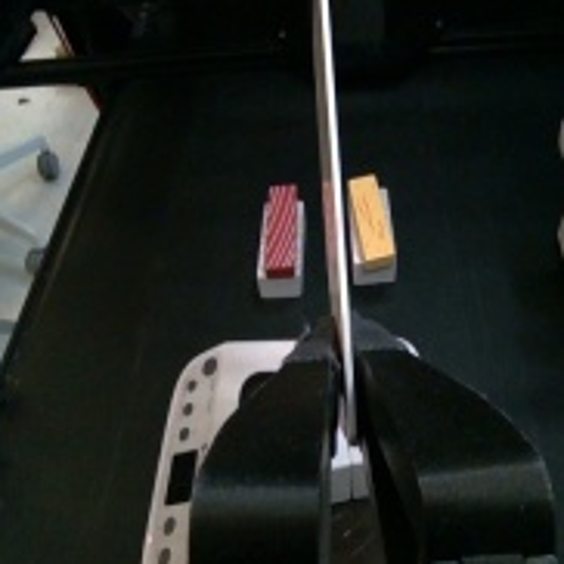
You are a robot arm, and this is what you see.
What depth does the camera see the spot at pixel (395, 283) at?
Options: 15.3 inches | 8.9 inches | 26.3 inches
15.3 inches

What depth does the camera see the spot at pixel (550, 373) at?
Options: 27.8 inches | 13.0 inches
13.0 inches

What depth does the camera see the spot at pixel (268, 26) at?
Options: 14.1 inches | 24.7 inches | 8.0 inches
24.7 inches

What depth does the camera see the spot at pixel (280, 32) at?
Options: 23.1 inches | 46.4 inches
23.1 inches

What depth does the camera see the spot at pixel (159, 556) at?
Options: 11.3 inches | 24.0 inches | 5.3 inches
11.3 inches

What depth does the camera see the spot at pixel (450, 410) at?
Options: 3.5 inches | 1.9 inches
3.5 inches

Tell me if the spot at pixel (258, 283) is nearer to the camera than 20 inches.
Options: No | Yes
Yes

